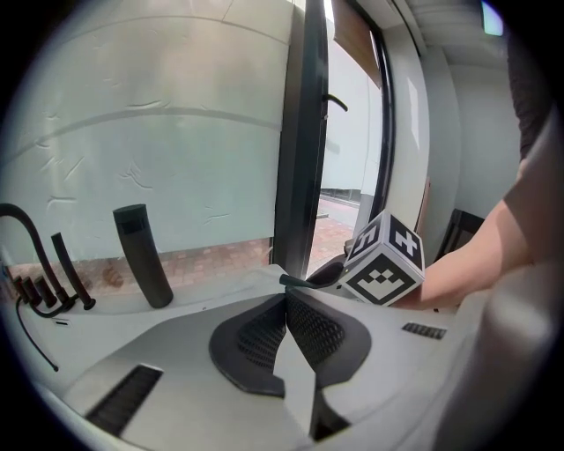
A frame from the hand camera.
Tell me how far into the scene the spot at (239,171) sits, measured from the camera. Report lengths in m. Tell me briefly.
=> From the lens, the spot at (239,171) is about 0.394 m away.
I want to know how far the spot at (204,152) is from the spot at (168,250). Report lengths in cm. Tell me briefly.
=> The 3D distance between the spot at (204,152) and the spot at (168,250) comes to 32.4 cm.
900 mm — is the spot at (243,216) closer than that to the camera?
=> Yes
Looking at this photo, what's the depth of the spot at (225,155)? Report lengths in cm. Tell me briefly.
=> The spot at (225,155) sits 35.4 cm from the camera.
